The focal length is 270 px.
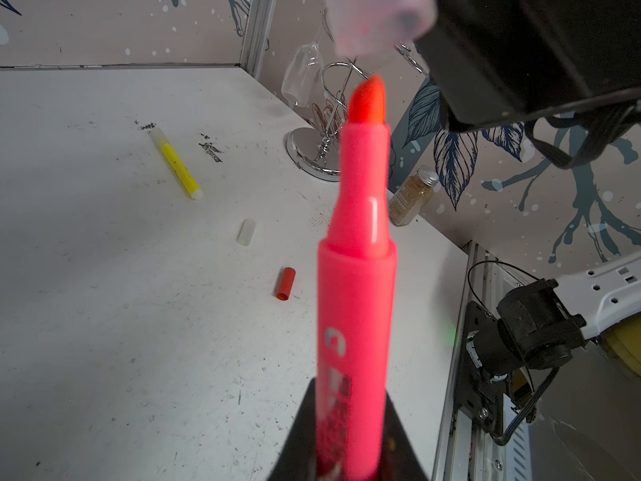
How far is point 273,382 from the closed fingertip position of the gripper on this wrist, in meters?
0.211

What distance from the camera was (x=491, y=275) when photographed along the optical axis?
1.865ft

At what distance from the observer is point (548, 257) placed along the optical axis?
22.33 inches

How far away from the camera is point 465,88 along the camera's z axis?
0.230 feet

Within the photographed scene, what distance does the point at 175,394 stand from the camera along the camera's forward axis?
247 millimetres

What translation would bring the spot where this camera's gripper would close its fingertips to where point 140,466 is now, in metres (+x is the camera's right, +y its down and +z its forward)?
(-0.140, 0.106, 0.118)

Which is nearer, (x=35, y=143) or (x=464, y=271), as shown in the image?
(x=35, y=143)

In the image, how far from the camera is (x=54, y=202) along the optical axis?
0.309 meters

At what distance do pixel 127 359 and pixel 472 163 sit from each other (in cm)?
64.0

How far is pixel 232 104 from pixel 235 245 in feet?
1.133

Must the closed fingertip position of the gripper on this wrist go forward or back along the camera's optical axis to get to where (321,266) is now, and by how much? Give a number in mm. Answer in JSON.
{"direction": "back", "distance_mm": 44}

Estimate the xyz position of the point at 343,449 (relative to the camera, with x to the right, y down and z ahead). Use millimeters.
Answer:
(5, 40, 56)

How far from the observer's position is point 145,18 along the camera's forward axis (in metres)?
0.517

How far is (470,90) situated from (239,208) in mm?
370

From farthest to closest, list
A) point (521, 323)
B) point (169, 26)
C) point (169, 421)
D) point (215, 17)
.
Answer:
1. point (215, 17)
2. point (169, 26)
3. point (521, 323)
4. point (169, 421)

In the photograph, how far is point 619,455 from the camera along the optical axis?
0.396 metres

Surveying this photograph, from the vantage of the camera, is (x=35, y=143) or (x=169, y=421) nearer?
(x=169, y=421)

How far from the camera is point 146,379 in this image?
246mm

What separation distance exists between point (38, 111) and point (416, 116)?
615mm

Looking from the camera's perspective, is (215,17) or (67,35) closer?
(67,35)

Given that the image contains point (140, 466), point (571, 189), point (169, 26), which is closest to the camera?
point (140, 466)

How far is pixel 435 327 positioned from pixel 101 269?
1.405ft

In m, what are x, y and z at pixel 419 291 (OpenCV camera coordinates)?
(0.172, 0.082, 0.452)

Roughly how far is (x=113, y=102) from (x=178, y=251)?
0.916ft

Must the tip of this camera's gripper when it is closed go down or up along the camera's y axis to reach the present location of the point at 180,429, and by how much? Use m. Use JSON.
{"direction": "down", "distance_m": 0.095}

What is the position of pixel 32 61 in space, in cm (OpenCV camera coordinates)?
(-42.7, -25.2, 43.9)

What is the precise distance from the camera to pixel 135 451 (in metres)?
0.218
